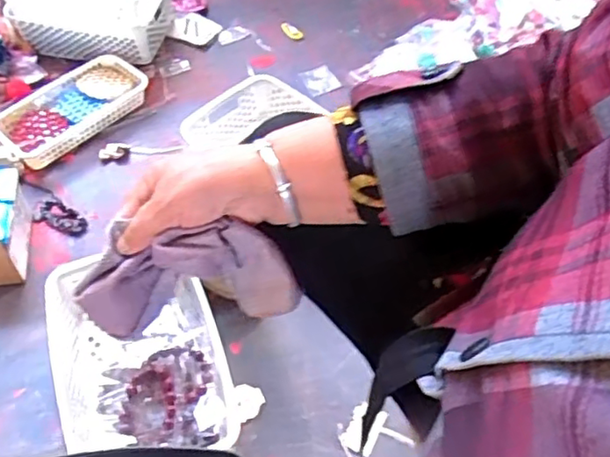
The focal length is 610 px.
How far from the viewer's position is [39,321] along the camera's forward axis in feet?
2.795

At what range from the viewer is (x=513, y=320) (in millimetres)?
266

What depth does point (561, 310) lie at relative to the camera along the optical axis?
0.799 ft

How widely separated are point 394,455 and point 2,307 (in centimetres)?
58.7

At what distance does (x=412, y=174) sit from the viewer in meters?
0.390

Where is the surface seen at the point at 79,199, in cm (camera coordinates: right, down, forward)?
(-37.3, -4.8, 96.5)

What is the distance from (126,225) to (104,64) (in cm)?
78.6

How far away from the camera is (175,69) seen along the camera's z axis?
117.4cm

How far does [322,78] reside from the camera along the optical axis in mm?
1168

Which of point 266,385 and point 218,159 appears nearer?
point 218,159

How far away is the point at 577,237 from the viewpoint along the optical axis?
0.857ft

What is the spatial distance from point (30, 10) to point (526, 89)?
1.009 metres

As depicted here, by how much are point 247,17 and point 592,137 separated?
1.005 m

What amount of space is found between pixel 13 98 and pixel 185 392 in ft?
2.150

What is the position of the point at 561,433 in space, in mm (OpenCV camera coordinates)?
(87, 71, 223)

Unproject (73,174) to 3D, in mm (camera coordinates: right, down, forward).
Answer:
(-393, -92, 989)

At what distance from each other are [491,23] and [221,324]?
624mm

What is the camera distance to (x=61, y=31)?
1091 millimetres

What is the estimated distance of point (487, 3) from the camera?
3.374ft
